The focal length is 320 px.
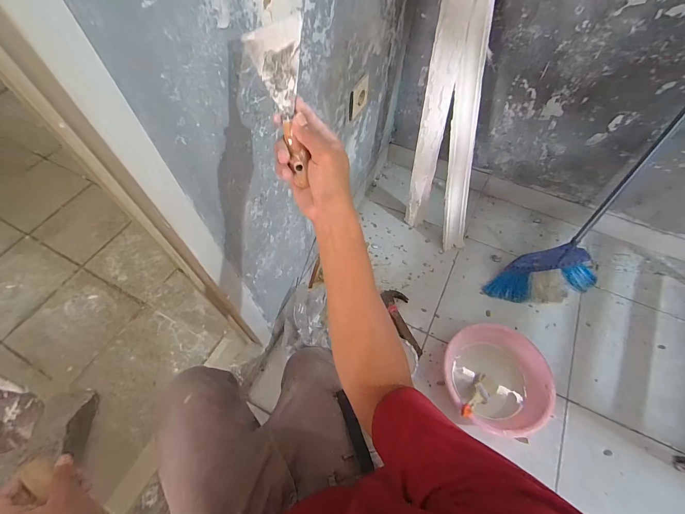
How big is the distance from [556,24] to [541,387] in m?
0.902

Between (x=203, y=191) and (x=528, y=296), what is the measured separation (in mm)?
1008

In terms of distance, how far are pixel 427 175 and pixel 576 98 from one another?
0.429 m

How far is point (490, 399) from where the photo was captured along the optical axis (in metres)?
0.823

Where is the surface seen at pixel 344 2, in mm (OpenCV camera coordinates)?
(3, -450, 559)

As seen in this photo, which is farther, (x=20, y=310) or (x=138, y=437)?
(x=20, y=310)

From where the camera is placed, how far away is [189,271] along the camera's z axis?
530 mm

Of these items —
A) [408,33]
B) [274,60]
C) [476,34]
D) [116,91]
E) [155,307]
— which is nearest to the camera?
[116,91]

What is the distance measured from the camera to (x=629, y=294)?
3.424 ft

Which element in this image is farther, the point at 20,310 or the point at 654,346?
the point at 20,310

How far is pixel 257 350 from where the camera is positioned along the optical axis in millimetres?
894

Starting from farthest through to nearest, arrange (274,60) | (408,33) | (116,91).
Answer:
(408,33), (274,60), (116,91)

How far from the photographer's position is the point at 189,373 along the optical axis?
2.139 ft

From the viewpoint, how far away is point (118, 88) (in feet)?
0.932

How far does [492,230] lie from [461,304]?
35.3 cm

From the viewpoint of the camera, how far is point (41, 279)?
1074mm

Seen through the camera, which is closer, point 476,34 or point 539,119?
point 476,34

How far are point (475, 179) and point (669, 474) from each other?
97.5cm

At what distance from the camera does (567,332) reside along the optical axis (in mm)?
964

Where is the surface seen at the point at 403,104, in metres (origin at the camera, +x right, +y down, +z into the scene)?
(0.213, -0.532, 1.101)

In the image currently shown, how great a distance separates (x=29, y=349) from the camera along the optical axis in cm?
95.6

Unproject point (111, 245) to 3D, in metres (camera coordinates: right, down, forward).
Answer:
(-0.843, -0.041, 1.152)

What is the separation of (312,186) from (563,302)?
1.023 metres
